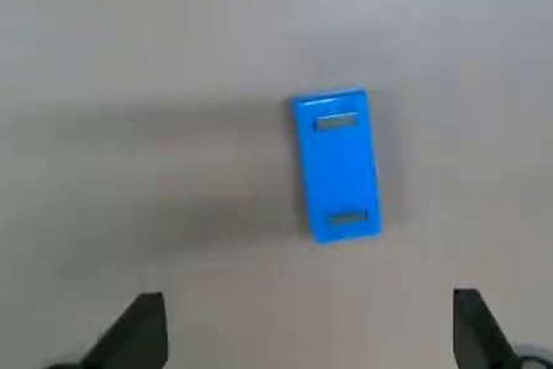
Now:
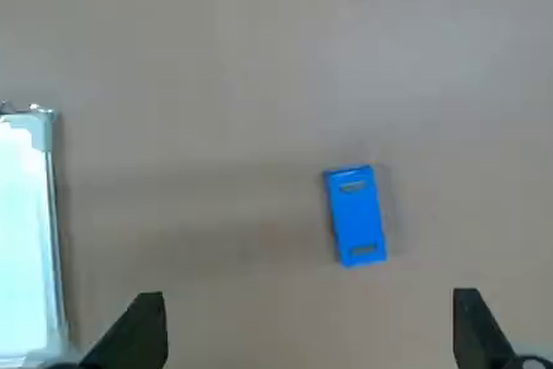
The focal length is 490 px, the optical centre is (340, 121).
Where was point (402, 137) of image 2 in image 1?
[412, 53]
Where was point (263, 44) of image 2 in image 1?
out of view
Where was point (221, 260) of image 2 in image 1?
[135, 226]
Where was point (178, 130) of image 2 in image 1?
[64, 28]
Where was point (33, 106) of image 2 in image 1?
out of view
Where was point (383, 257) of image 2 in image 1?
[374, 230]
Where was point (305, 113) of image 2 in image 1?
[264, 10]
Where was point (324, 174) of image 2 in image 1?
[291, 102]
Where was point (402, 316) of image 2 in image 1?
[398, 310]
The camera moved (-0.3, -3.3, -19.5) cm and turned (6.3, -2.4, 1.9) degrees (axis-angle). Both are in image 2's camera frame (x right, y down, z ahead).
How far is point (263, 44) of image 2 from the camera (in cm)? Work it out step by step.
Match in image 1: out of view, so can't triangulate
Depth ≈ 57.0 cm
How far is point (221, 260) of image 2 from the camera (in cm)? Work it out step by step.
Match in image 1: (135, 226)
Lens distortion: small
Corrected for the turn = (135, 226) rotated by (-6.3, 2.4, -1.9) degrees = (157, 288)
Shift in x = 157 - 221 = -64 px
Pixels from centre = 157 - 340 = -183 px
Depth = (focal length × move right - pixels from centre × move ahead) / shift = (490 × (-0.3) - (-183) × (-19.5)) / (-64) = (-147 - 3568.5) / (-64) = -3715.5 / (-64) = 58.1 cm
